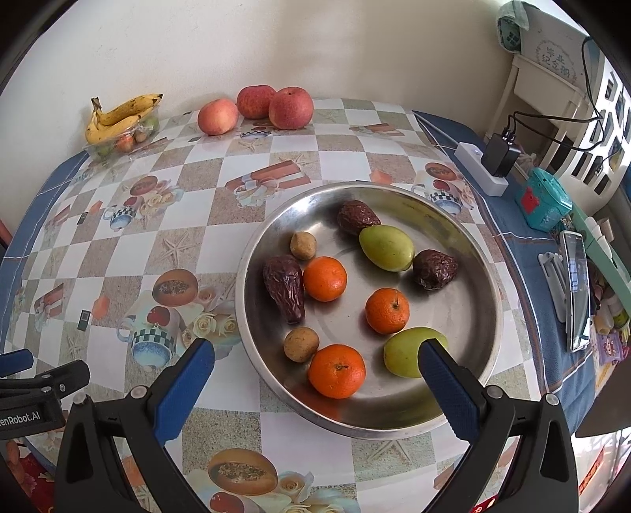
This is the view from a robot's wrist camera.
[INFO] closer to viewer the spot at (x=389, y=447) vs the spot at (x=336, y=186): spot at (x=389, y=447)
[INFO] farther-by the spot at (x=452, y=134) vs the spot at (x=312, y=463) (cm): 27.2
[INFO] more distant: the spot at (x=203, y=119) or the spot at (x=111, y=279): spot at (x=203, y=119)
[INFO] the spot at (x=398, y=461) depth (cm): 13.6
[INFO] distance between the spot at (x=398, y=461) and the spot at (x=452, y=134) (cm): 57.9
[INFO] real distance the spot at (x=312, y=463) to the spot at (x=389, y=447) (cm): 6.0
